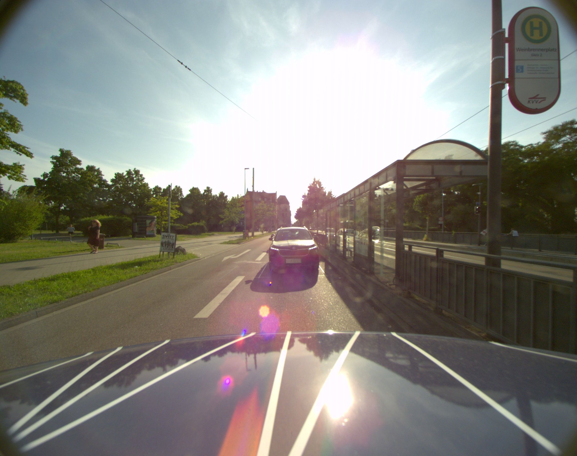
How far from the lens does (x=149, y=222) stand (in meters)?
24.1

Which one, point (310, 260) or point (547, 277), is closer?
point (310, 260)

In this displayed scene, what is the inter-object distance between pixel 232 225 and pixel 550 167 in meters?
65.0

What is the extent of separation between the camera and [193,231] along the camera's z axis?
1468 inches

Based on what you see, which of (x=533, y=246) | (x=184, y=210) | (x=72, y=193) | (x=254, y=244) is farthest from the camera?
(x=184, y=210)

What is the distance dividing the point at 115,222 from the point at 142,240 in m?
8.66

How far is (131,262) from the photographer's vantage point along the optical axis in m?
8.19

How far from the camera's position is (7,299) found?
436 cm

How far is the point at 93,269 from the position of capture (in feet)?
24.2

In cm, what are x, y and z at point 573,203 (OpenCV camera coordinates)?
(2820, -261, 2009)

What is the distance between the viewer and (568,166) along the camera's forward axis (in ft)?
58.3

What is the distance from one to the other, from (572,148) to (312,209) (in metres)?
22.4

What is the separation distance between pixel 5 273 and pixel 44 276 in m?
1.53

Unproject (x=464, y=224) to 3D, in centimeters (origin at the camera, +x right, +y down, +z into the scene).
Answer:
(2163, -76, 2507)

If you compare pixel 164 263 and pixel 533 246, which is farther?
pixel 533 246

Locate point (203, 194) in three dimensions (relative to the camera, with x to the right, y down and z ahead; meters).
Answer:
(-24.75, -10.07, 58.04)

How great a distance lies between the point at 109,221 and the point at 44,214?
588 centimetres

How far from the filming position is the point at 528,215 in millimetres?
21009

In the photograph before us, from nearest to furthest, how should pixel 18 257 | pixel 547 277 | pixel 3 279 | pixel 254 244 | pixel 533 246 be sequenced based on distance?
pixel 3 279 → pixel 547 277 → pixel 18 257 → pixel 533 246 → pixel 254 244

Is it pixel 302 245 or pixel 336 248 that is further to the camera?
pixel 336 248

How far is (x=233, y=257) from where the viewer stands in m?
11.4

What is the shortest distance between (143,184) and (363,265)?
4939cm

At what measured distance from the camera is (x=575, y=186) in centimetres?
1861
